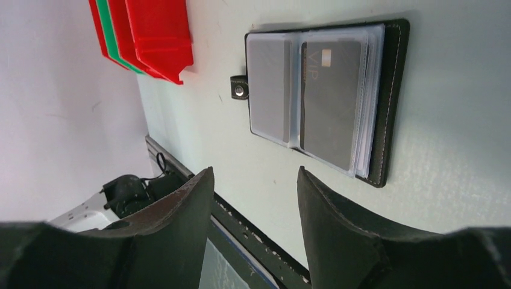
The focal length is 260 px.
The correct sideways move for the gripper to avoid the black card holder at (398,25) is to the left.
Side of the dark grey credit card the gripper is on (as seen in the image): left
